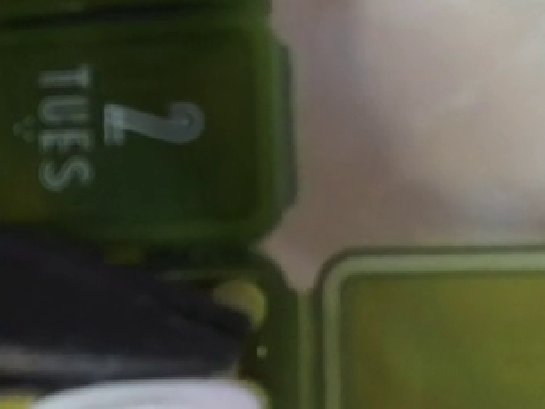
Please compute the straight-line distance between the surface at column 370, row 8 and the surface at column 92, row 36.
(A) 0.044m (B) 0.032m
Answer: A
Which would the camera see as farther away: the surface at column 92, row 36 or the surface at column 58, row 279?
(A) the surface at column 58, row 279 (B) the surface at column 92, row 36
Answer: B
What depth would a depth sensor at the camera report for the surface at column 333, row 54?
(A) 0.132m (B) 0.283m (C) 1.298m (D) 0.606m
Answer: A
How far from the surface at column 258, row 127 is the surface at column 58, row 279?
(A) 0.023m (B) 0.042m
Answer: B
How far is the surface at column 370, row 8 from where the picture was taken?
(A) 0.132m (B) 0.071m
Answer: A
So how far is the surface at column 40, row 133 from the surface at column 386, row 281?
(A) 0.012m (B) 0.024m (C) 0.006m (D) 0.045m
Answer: D
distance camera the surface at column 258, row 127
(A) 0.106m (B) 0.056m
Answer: A
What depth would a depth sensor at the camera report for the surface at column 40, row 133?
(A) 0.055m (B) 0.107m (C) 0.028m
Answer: B
